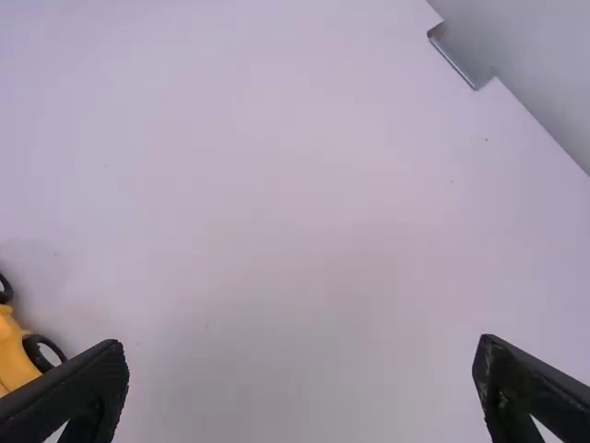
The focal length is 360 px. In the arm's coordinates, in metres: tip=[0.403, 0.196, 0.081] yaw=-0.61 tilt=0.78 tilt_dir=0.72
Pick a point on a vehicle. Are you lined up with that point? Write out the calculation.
Vehicle: at (16, 355)
Going straight down, the gripper lands at: (252, 348)
Offset right in the picture ≈ -0.105 m
Offset up in the picture ≈ -0.001 m
Picture right, in the arm's axes = (cos(yaw), sin(yaw)) = (cos(-0.61), sin(-0.61)) = (0.820, -0.573)
Picture up, in the arm's axes = (-sin(yaw), cos(yaw)) = (0.573, 0.820)
Move = offset right * picture right + offset up * picture up = -0.105 * (0.820, -0.573) + (-0.001) * (0.573, 0.820) = (-0.087, 0.059) m
Target = tip + move = (0.403, 0.196) + (-0.087, 0.059) = (0.316, 0.255) m
Distance to move = sqrt((-0.087)^2 + 0.059^2) = 0.105 m
Lined up (within 0.02 m)? 0.105 >= 0.02, so no
